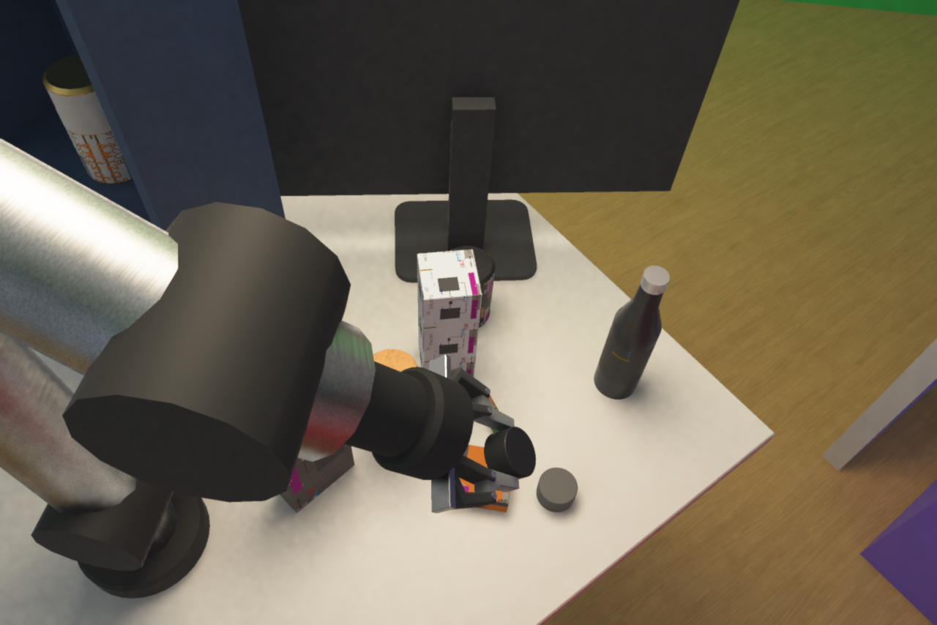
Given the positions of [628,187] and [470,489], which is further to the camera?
[628,187]

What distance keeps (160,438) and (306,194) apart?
761 millimetres

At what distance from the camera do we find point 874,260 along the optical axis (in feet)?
8.00

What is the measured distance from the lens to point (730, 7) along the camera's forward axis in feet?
2.83

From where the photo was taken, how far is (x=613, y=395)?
0.99 m

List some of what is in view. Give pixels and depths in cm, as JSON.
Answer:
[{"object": "monitor", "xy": [479, 105], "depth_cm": 92.8}, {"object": "box", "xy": [449, 308], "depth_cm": 85.9}]

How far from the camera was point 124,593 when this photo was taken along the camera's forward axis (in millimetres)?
796

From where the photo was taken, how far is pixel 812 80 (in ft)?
9.99

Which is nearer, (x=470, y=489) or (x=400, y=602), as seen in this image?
(x=400, y=602)

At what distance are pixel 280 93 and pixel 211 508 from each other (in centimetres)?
52.1

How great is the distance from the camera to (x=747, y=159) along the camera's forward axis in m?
2.72

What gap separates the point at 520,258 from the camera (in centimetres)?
113.5

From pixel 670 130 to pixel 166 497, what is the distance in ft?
2.57

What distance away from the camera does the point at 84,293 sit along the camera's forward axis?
1.089 feet

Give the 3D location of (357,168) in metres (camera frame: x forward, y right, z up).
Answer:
(1.023, -0.156, 0.203)

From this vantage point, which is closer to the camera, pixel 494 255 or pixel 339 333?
pixel 339 333

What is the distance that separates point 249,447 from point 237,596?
582 millimetres

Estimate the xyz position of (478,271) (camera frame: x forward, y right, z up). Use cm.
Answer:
(98.5, 1.3, 5.6)
